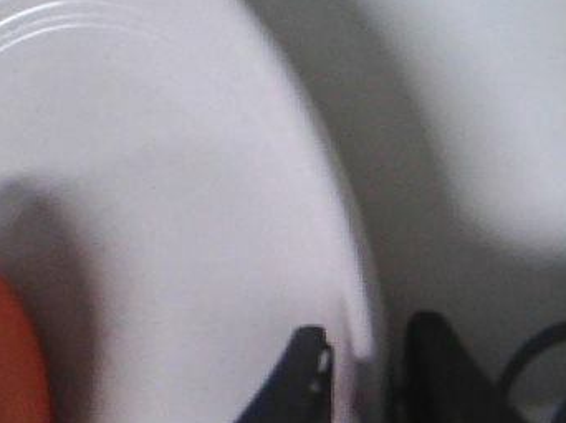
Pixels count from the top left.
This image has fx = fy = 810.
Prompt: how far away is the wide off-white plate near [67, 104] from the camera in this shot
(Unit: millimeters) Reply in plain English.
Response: 168mm.

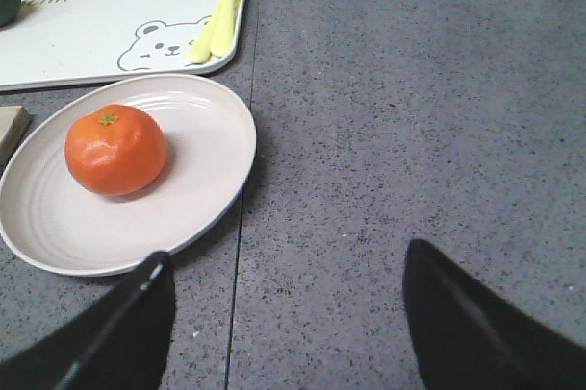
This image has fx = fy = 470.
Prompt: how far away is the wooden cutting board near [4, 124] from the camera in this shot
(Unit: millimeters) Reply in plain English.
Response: 433mm.

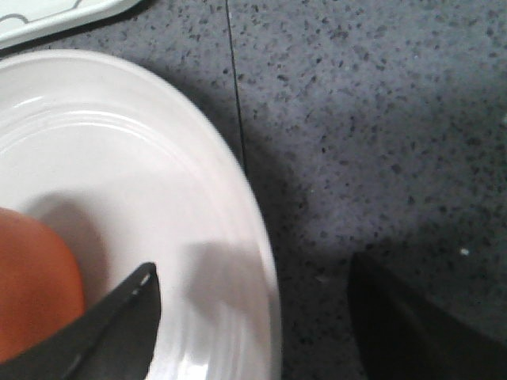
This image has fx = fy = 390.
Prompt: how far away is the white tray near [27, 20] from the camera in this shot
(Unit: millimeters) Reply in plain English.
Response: 190mm.

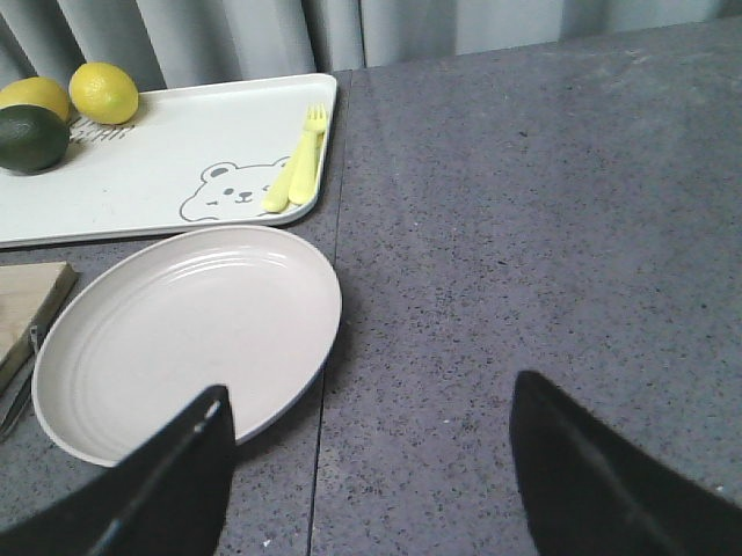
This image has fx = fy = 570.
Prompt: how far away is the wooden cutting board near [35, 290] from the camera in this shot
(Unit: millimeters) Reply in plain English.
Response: 439mm.

